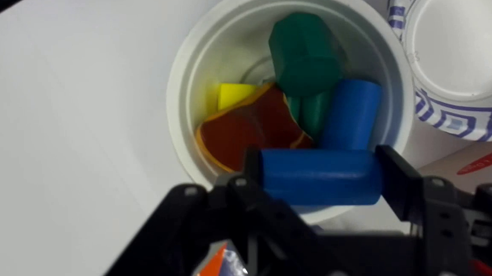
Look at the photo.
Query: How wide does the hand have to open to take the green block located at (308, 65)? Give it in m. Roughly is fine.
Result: around 0.05 metres
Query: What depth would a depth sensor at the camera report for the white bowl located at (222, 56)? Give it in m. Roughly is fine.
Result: around 0.23 metres
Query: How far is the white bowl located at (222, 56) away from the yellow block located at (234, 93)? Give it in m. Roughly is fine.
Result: around 0.03 metres
